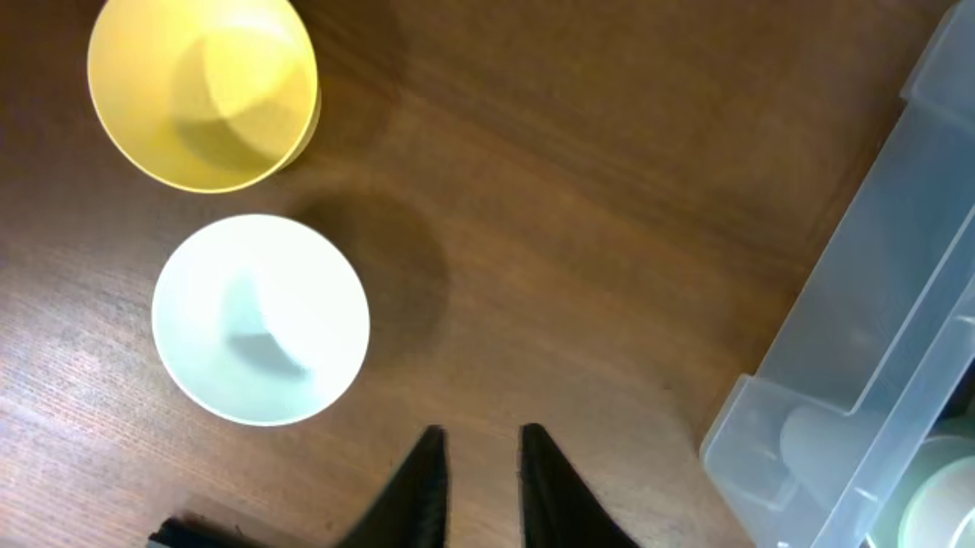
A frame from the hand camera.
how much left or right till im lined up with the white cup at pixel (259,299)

Left 14.7 centimeters.

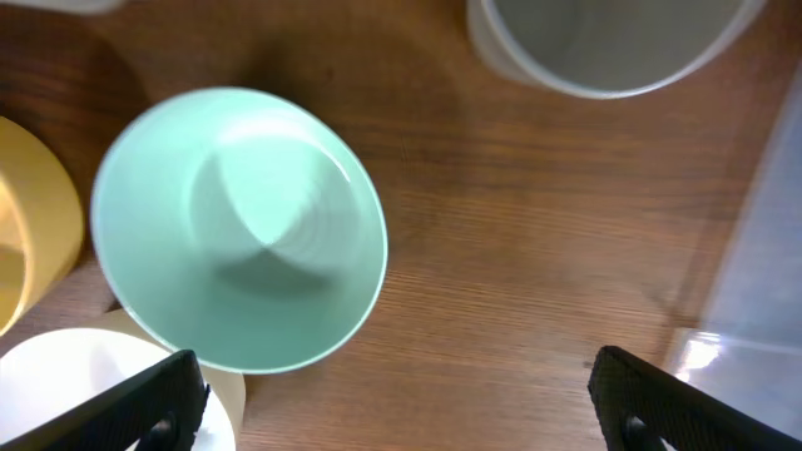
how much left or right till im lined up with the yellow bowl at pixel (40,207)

Left 15.7 centimeters.

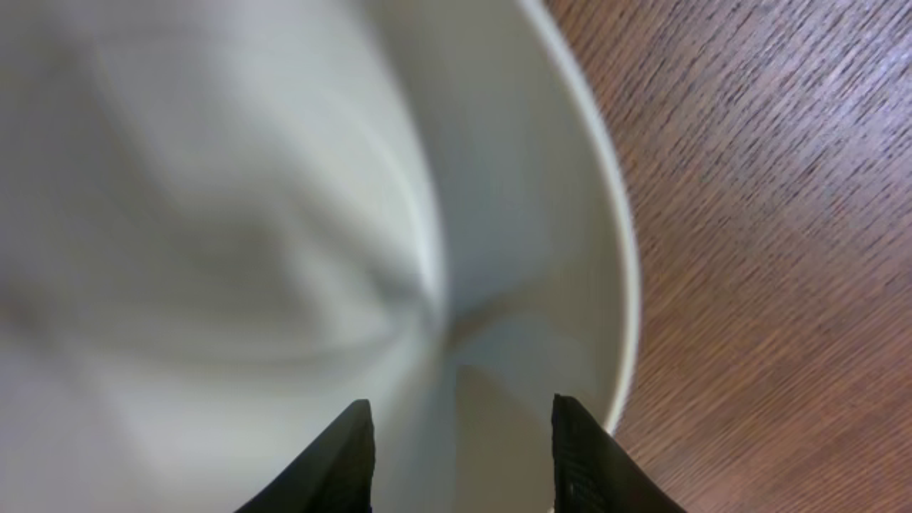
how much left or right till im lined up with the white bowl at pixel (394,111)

Left 1.4 centimeters.

